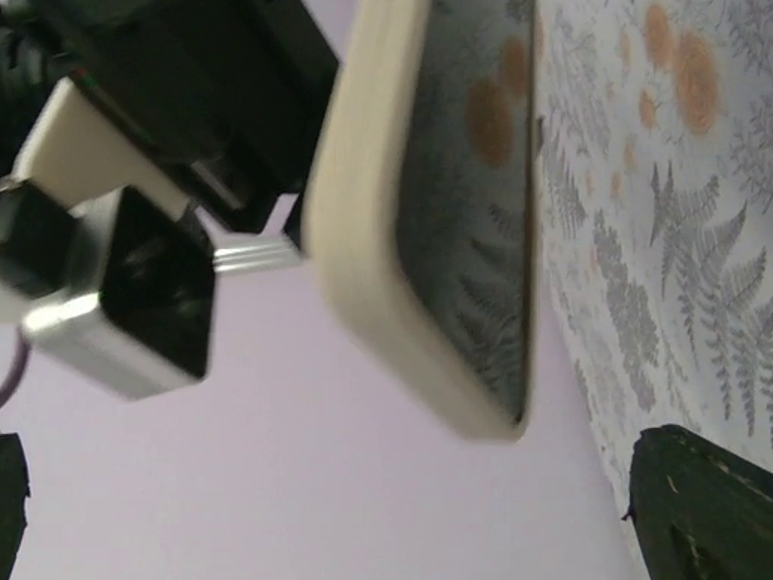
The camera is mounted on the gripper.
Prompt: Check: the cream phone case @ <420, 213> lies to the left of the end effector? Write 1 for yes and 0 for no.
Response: 0

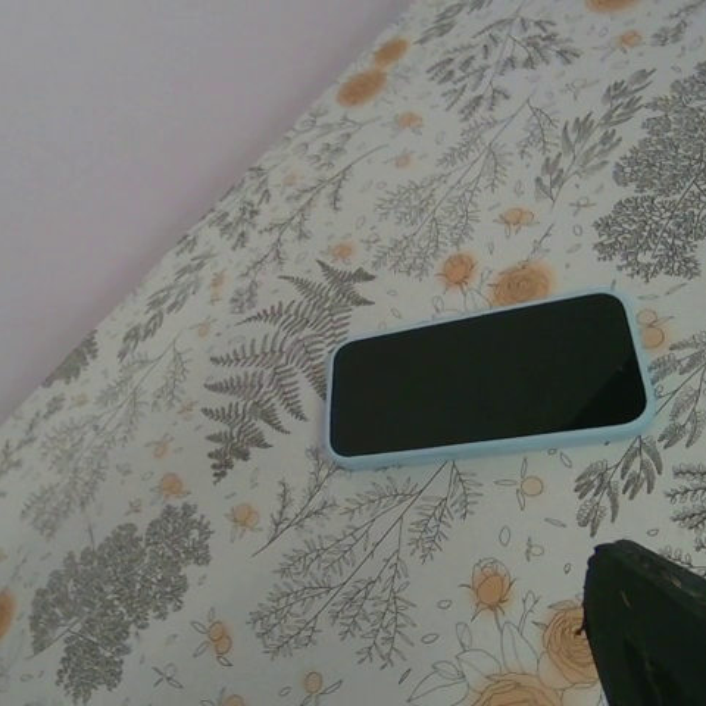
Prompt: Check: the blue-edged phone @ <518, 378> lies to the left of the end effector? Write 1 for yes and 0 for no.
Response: 0

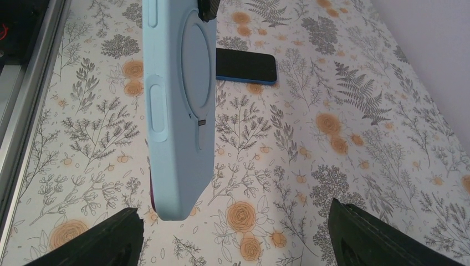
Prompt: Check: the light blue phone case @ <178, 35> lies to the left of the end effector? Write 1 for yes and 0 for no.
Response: 1

